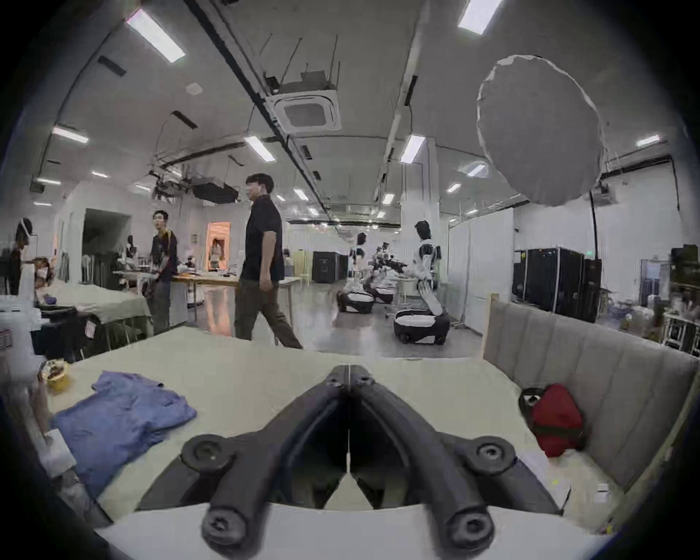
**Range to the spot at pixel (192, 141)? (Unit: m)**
~4.213 m

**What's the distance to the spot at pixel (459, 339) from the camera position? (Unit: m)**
~2.520 m

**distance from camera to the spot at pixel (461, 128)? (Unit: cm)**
~423.5 cm

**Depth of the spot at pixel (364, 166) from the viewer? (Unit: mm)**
~7250 mm

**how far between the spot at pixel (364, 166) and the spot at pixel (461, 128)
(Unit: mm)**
~3965 mm

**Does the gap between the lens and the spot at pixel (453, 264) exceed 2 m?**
Yes

